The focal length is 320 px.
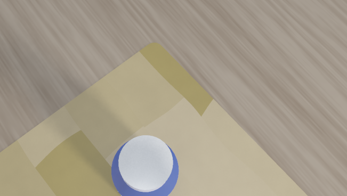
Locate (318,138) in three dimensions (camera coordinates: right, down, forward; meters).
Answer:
(0.127, 0.035, 0.288)

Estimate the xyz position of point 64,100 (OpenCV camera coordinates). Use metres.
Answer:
(-0.096, 0.002, 0.278)

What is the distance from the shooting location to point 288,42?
32.1cm

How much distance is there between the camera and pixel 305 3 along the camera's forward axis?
34.1 centimetres

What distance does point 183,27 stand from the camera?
0.316 meters

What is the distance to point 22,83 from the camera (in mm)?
280

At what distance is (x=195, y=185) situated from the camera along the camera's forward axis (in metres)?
0.263

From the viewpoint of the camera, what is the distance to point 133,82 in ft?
0.950

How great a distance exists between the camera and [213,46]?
312 mm

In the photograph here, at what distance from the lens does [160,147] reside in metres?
0.179

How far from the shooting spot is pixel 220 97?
293 millimetres

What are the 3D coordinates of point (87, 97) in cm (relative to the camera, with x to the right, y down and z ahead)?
(-7.7, 0.0, 28.0)

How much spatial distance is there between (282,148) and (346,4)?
0.177 m

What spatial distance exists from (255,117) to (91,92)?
149 millimetres
